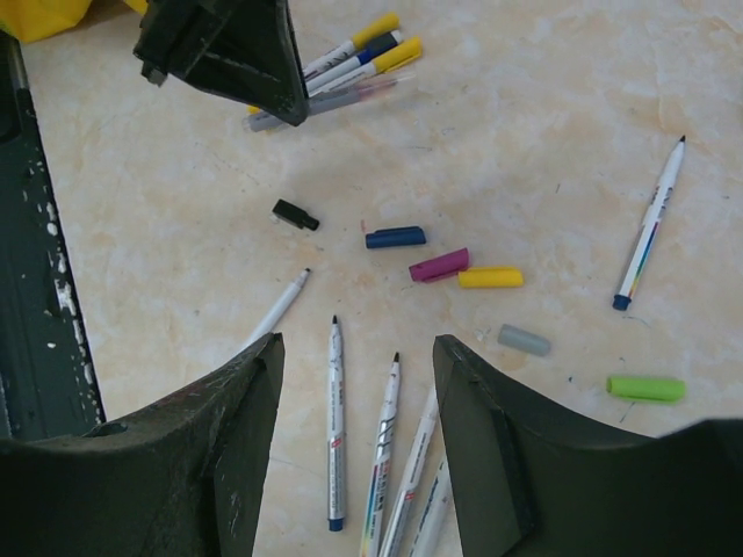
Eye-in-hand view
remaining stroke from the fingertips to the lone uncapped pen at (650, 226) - 5.5 inches
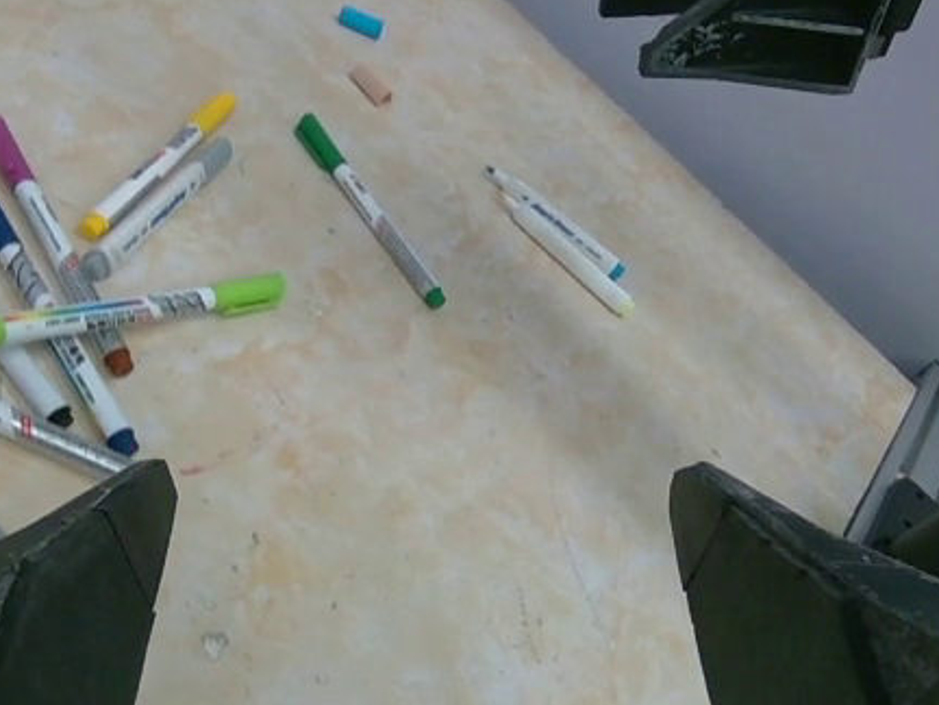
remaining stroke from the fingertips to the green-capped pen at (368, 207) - 11.2 inches
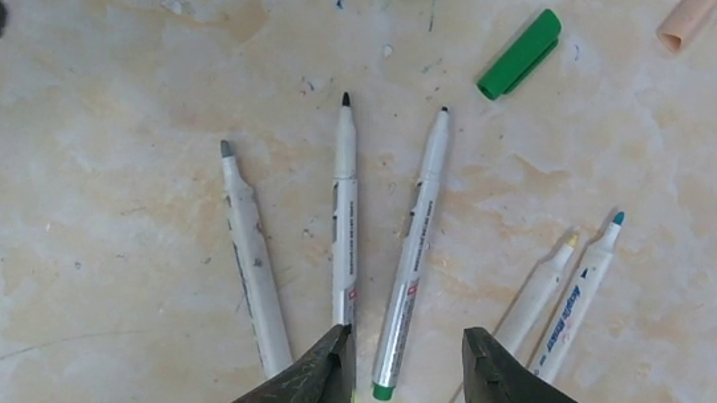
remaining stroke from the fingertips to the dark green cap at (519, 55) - 4.8 inches
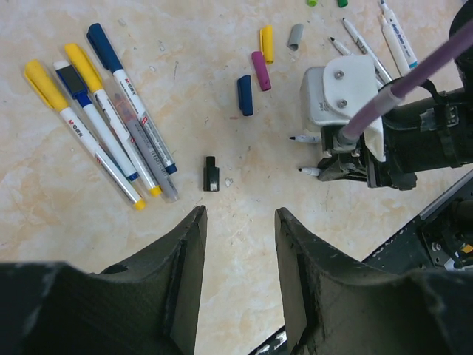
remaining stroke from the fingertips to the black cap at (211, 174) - 3.8 inches
